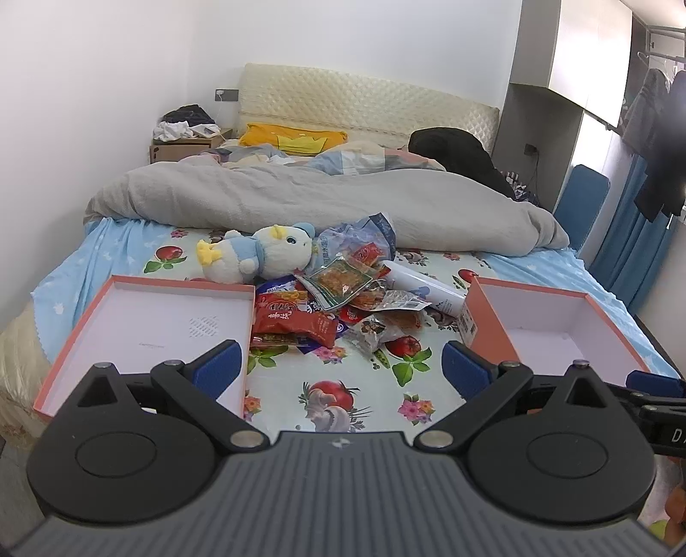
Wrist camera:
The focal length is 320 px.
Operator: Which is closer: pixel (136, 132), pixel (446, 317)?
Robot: Pixel (446, 317).
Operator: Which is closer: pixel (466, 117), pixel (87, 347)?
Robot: Pixel (87, 347).
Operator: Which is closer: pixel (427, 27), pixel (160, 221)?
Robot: Pixel (160, 221).
